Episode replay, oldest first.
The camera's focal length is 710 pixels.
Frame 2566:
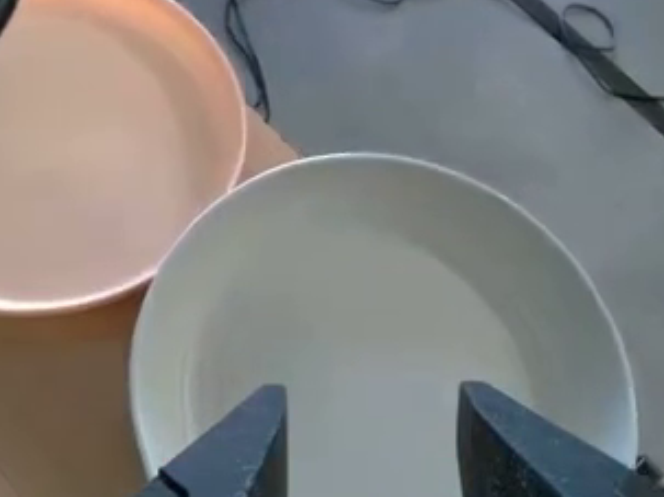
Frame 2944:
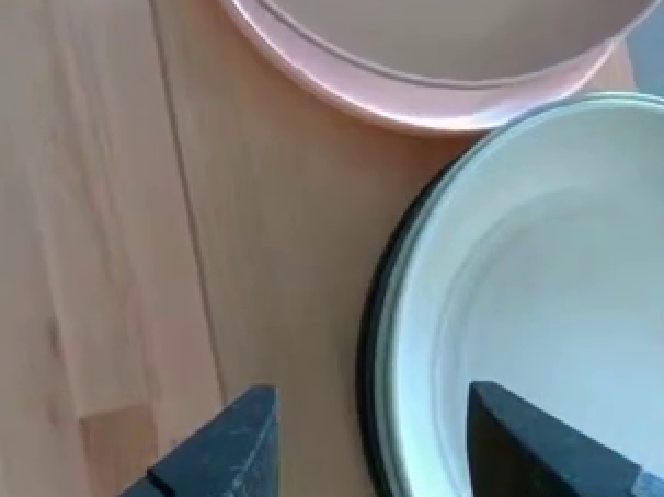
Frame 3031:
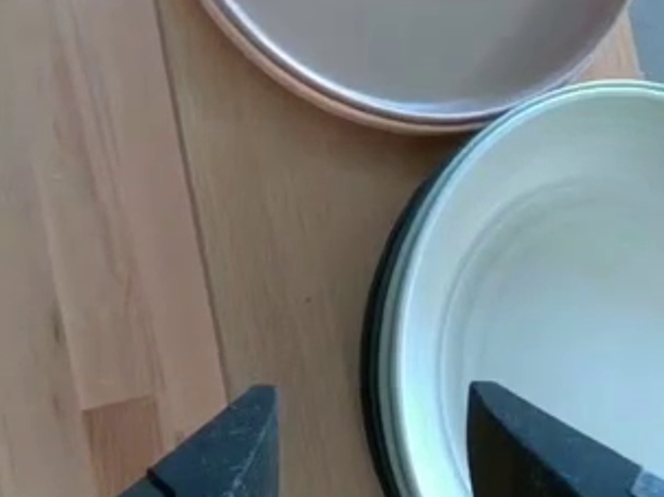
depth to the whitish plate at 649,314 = 0.261 m
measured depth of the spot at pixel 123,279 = 0.375 m
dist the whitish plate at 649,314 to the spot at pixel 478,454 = 0.190 m
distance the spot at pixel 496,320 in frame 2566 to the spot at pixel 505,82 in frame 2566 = 1.530 m
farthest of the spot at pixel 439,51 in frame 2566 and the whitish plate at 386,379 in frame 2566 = the spot at pixel 439,51 in frame 2566
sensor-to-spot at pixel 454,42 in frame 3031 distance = 0.282 m
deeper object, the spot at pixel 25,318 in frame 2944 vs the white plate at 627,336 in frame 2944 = the spot at pixel 25,318 in frame 2944
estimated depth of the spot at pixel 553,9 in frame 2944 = 0.293 m
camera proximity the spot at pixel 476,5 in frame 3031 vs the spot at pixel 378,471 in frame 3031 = the spot at pixel 378,471 in frame 3031
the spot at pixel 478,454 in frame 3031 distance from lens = 0.096 m
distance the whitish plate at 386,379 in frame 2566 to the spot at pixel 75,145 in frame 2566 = 0.186 m
